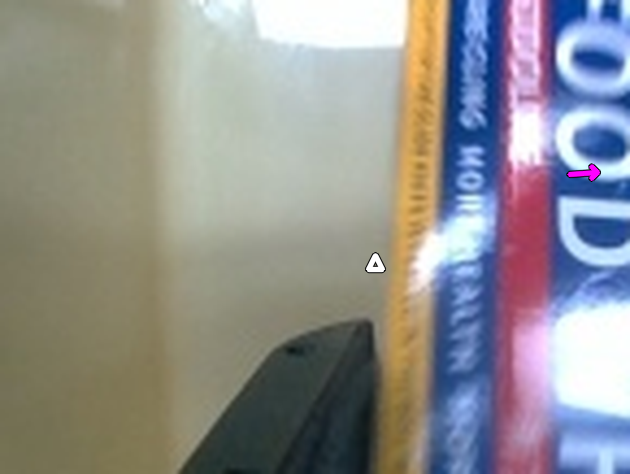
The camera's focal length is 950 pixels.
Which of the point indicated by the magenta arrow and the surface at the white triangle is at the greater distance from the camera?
surface at the white triangle

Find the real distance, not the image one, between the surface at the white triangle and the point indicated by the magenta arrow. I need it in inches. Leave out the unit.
5.7

